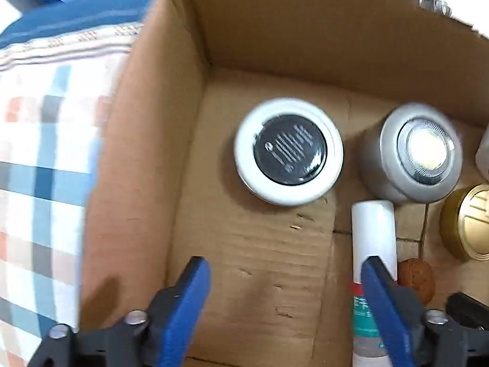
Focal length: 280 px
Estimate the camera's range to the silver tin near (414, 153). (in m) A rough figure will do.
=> around 0.16 m
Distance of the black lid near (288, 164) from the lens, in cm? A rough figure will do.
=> around 18 cm
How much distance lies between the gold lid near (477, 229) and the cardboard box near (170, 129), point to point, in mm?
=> around 228 mm
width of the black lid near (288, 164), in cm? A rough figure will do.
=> around 5 cm
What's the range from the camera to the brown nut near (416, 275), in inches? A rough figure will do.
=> around 7 in
